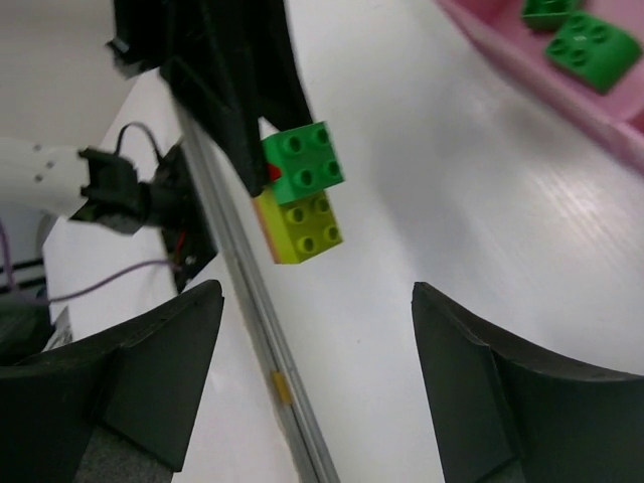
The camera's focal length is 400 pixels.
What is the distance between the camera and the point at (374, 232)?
36.5cm.
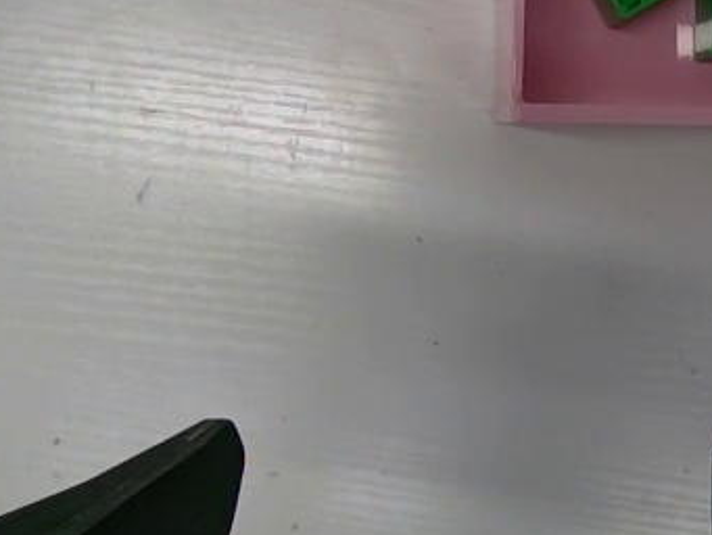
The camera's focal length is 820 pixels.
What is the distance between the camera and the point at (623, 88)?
25.8cm.
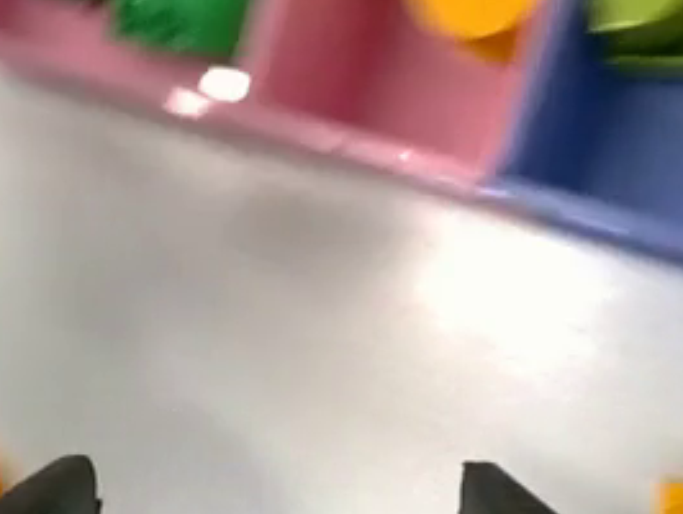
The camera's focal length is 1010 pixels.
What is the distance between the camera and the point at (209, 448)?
35.1cm.
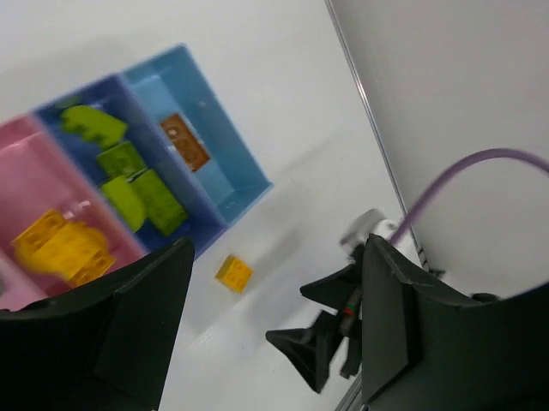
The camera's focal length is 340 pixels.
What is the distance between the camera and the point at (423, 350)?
6.9cm.
